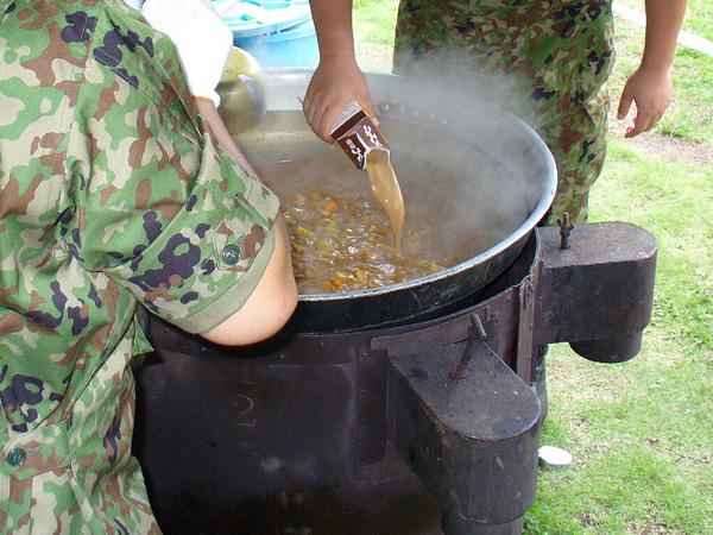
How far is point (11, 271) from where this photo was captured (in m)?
1.13

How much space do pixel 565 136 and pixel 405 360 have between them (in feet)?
5.22

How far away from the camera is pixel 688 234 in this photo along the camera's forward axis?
4.86 metres

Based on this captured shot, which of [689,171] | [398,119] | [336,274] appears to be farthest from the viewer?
[689,171]

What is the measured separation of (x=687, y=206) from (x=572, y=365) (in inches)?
66.5

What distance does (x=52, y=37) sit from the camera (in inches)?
41.4

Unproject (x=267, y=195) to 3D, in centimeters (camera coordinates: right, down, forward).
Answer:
(-13, -11, 127)

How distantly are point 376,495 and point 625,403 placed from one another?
190 centimetres

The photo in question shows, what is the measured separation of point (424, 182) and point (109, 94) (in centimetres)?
197

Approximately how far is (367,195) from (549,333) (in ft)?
2.74

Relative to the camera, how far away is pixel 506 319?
2.19 m

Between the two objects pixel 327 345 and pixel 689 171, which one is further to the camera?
pixel 689 171

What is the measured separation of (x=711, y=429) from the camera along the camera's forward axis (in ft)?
11.7

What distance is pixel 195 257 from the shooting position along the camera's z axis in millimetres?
1162

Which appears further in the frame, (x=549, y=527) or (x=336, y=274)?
(x=549, y=527)

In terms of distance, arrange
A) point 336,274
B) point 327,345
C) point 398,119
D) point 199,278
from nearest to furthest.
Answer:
point 199,278
point 327,345
point 336,274
point 398,119

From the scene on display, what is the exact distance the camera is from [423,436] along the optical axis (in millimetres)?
1947

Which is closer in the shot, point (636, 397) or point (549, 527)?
point (549, 527)

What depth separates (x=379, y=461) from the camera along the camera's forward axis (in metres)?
2.14

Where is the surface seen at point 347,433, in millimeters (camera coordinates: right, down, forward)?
(-22, 410, 2094)

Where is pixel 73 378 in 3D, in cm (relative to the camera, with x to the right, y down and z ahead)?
(-45, 18, 135)

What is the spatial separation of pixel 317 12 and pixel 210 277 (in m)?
1.84

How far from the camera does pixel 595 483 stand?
337cm
